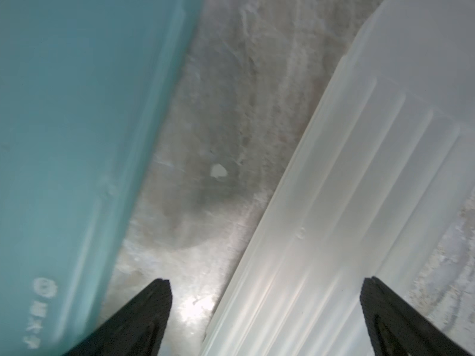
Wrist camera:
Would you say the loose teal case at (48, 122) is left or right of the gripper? left
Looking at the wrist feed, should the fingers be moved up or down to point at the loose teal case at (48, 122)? up
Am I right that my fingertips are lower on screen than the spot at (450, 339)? no
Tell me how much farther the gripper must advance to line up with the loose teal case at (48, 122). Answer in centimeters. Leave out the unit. 3.2
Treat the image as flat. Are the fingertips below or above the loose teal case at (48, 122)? below
